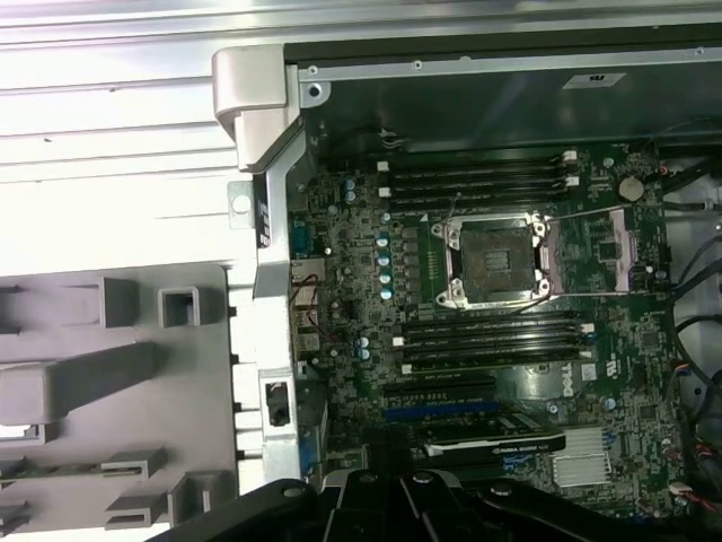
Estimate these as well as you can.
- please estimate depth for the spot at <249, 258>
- Around 38 cm
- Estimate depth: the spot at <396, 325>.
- Around 34 cm
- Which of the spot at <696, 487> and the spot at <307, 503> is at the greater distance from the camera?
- The spot at <696, 487>
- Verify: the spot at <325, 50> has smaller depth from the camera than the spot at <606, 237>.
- Yes
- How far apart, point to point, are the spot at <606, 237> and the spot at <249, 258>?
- Around 30 cm
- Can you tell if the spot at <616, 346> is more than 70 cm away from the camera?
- No
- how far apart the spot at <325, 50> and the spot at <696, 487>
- Around 42 cm
